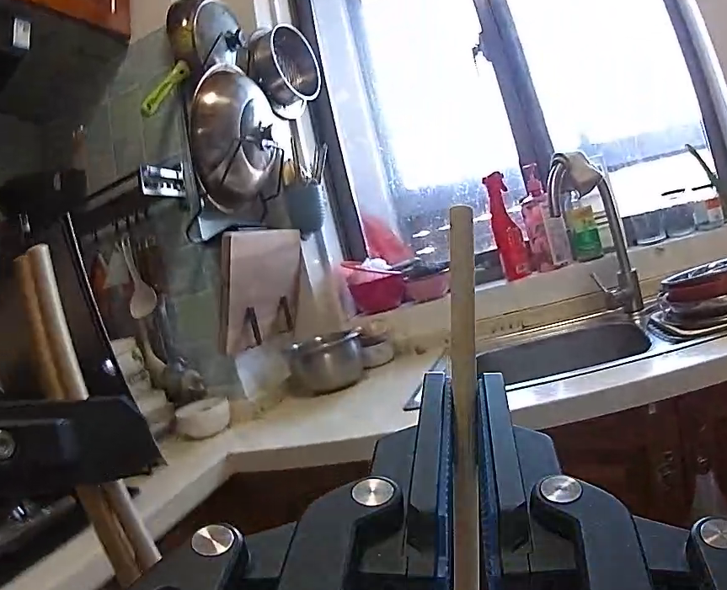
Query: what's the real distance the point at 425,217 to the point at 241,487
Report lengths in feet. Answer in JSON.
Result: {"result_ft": 3.2}
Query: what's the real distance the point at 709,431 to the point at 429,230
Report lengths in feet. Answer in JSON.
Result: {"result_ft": 3.4}
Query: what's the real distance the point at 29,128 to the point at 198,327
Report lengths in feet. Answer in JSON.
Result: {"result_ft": 3.2}
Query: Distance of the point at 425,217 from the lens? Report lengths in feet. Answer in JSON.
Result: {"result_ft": 5.0}
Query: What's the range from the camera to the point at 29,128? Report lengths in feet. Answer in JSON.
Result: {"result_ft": 4.4}
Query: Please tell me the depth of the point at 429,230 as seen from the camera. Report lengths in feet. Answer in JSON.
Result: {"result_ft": 5.0}
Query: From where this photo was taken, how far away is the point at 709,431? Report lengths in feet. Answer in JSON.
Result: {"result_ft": 2.0}
